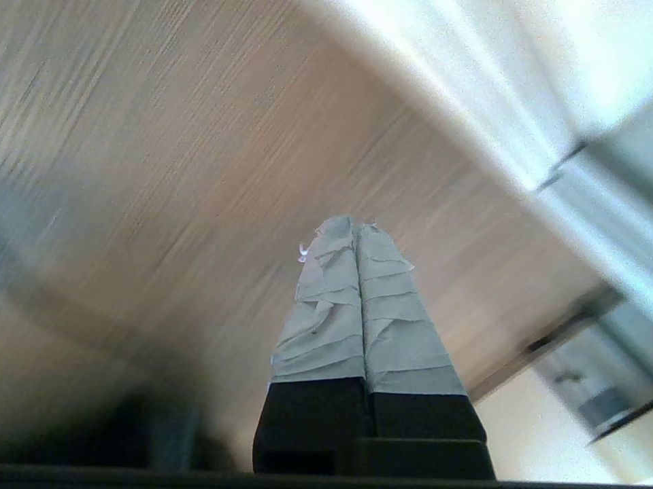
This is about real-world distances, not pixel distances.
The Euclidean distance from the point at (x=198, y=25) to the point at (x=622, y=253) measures 52.4 centimeters.
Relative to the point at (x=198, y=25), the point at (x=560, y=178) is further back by 29.2 centimeters.
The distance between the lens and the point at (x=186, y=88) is 32.5 centimeters.
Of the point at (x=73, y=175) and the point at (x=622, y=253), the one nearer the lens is the point at (x=73, y=175).
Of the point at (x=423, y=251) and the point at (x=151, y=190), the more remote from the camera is the point at (x=423, y=251).
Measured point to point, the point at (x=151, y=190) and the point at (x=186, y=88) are 9.6 centimeters apart.
